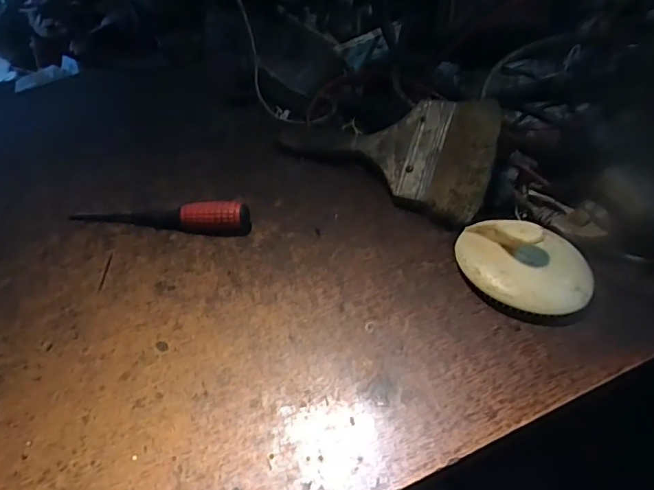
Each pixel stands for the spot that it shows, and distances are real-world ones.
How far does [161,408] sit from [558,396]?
9.76 inches

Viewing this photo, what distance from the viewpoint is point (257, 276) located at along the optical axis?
385 mm

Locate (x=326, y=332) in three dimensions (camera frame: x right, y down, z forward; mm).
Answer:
(-1, 61, 348)

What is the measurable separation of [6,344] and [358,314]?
260 millimetres

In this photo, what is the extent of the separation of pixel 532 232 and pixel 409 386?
132mm

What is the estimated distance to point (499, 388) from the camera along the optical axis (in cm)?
31.3

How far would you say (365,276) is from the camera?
0.379 m

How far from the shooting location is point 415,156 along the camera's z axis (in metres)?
0.422

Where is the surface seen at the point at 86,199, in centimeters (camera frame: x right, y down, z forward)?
(-23.1, -4.4, 46.6)

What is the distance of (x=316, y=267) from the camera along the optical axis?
38.8 centimetres

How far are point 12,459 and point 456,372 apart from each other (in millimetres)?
283

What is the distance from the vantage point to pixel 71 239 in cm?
42.6

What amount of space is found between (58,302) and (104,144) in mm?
225

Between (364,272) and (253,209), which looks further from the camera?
(253,209)

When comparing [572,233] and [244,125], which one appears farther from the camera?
[244,125]

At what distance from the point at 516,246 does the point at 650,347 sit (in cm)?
10.4

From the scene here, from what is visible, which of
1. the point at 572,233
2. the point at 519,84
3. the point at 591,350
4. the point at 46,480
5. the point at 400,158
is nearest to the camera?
the point at 46,480

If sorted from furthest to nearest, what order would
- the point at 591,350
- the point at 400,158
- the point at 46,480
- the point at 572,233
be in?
the point at 400,158, the point at 572,233, the point at 591,350, the point at 46,480

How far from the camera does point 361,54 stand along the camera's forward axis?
54.7 cm

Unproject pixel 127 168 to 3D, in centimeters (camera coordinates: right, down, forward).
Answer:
(-20.5, -7.8, 49.7)

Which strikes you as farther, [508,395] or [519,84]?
[519,84]

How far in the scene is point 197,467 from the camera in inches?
11.40

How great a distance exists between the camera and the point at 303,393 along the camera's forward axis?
1.039 feet
